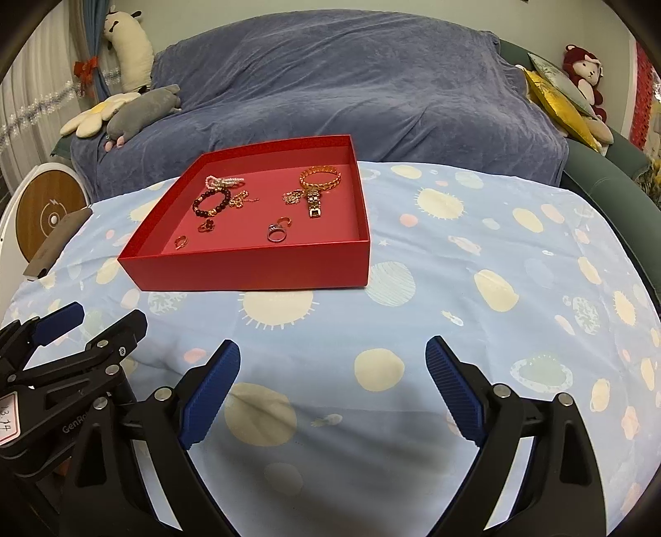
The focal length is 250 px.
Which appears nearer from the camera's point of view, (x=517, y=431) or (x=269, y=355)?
(x=517, y=431)

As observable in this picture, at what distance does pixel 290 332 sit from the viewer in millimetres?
189

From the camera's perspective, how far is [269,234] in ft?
0.86

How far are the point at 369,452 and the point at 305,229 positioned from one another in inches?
8.55

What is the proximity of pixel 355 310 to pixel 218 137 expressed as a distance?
811mm

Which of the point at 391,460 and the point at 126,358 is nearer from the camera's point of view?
the point at 391,460

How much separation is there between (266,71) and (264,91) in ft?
0.39

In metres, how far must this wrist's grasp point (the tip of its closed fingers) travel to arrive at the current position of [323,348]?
0.06

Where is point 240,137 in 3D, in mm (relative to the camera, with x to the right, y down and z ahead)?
(-298, -429, 722)

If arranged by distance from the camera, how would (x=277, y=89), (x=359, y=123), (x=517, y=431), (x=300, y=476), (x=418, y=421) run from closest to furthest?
(x=517, y=431)
(x=300, y=476)
(x=418, y=421)
(x=359, y=123)
(x=277, y=89)

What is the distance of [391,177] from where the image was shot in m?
0.34

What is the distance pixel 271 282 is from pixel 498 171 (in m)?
0.89

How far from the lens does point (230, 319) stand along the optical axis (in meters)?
0.20

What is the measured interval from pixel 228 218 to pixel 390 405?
270 mm

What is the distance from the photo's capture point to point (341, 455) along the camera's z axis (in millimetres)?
125

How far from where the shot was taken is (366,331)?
18.7 cm

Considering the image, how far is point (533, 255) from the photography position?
228 mm

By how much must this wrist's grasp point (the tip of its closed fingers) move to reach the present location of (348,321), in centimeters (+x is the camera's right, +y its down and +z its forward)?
(1.3, 0.5, 6.5)

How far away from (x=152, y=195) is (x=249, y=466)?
17.42 inches

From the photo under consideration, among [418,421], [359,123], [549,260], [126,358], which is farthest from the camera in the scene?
[359,123]

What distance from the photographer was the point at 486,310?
187mm

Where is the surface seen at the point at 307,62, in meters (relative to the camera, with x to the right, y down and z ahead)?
(-0.105, -0.915, 0.856)

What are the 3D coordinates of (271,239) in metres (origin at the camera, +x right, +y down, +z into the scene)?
(-0.061, -0.029, 0.256)

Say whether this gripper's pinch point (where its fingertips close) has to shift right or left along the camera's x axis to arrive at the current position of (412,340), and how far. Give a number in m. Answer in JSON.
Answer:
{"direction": "right", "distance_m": 0.061}

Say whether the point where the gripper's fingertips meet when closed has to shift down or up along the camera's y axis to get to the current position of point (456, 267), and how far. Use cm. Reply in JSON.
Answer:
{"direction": "up", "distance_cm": 3.7}

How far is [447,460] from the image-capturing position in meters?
0.11

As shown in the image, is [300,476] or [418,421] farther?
[418,421]
